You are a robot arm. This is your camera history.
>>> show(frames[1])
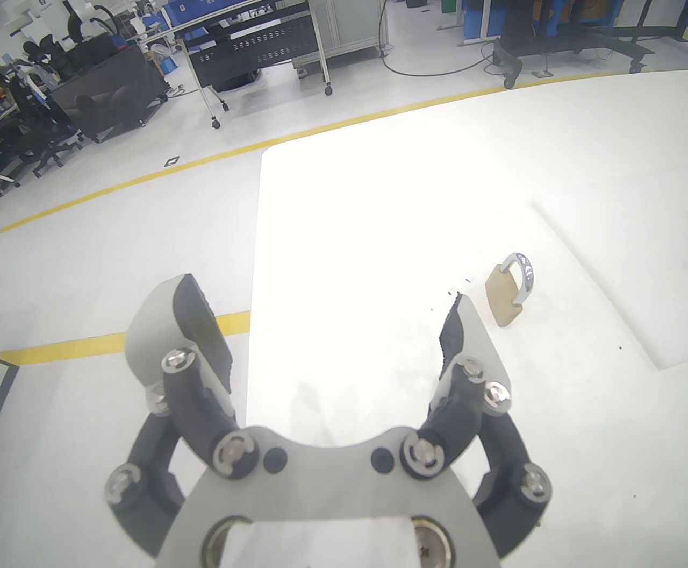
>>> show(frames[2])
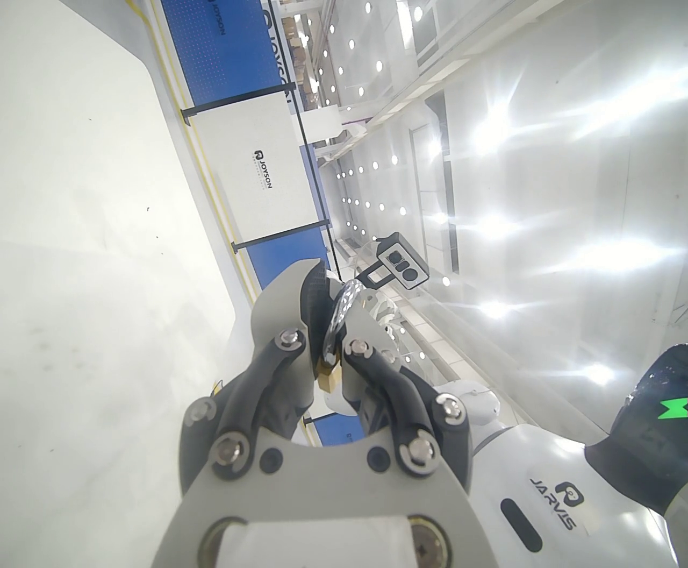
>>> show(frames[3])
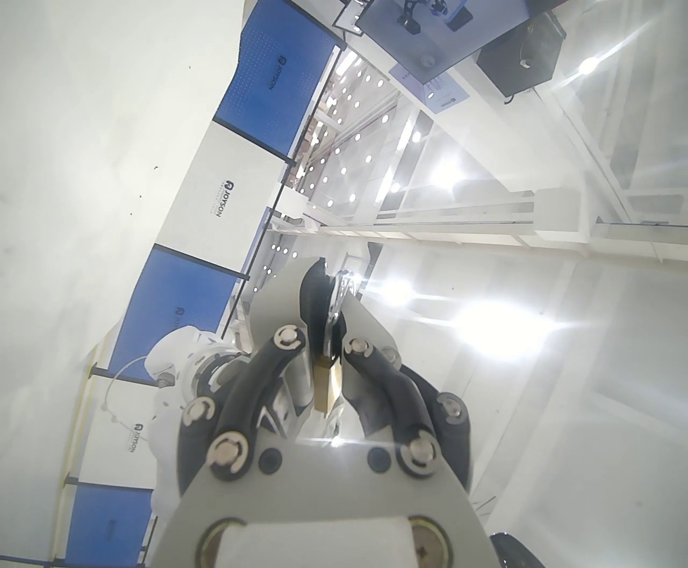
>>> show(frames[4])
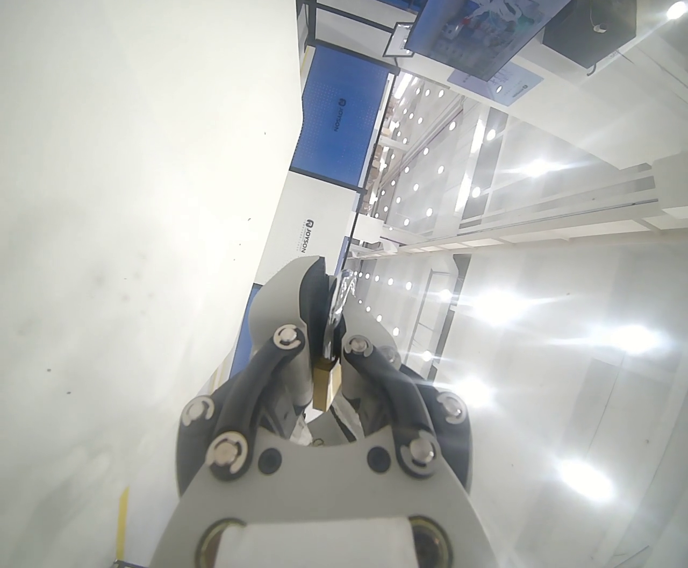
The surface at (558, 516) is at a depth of 3.4m.
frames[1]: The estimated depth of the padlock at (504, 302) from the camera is 0.2m.
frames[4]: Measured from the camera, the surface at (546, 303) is 4.3m away.
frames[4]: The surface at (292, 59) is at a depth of 0.4m.
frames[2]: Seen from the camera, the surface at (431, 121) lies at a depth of 6.1m.
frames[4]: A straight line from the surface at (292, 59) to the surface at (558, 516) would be 5.9m long.
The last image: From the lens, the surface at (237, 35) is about 0.2m away.
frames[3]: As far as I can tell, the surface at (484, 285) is 5.0m from the camera.
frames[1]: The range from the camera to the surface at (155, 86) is 3.4m.
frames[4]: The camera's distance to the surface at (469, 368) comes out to 5.5m.
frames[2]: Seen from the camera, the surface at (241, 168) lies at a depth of 2.8m.
